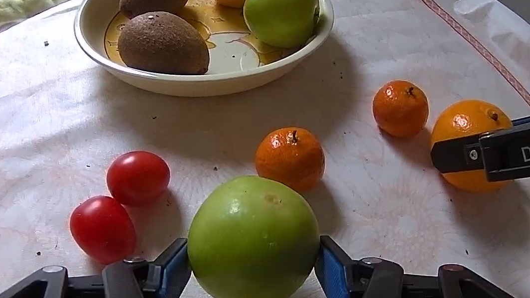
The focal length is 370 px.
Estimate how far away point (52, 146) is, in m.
0.212
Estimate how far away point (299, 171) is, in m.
0.185
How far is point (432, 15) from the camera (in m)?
0.343
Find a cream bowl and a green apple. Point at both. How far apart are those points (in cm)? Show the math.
Cream bowl: at (140, 75), depth: about 20.3 cm
Green apple: at (281, 11), depth: about 23.9 cm
Gap across the image: about 9.9 cm
Depth gap = 23.9 - 20.3 = 3.6 cm
Distance = sqrt(gap across the image^2 + depth gap^2) = sqrt(9.9^2 + 3.6^2) = 10.5 cm
